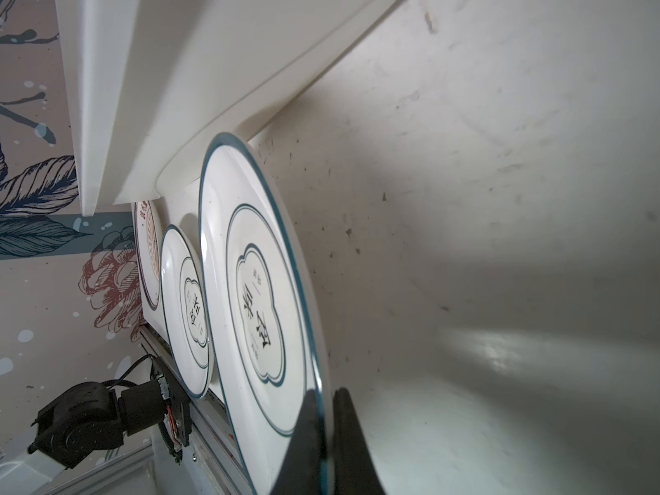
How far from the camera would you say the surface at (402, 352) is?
Approximately 0.116 m
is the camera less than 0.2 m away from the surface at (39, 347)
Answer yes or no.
No
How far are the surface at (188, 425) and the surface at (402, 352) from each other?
Approximately 0.407 m
